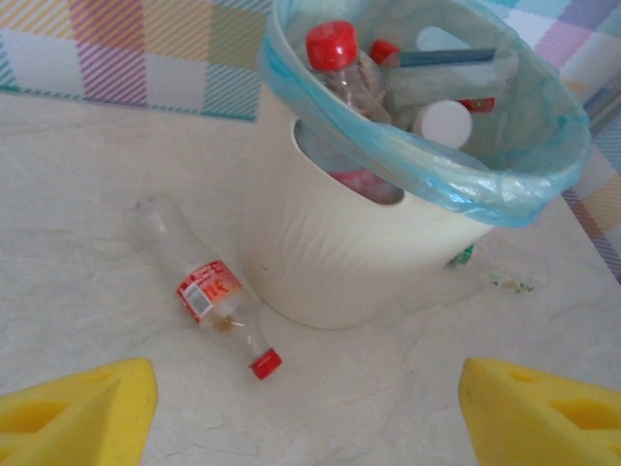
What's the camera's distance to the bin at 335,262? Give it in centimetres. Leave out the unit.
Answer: 32.9
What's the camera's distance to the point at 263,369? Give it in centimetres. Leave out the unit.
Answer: 38.0
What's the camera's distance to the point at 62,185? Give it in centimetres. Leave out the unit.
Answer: 47.1
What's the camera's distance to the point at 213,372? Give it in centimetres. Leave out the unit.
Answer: 40.0
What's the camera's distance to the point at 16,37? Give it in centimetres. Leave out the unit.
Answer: 49.8
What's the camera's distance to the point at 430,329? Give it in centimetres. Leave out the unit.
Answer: 50.8
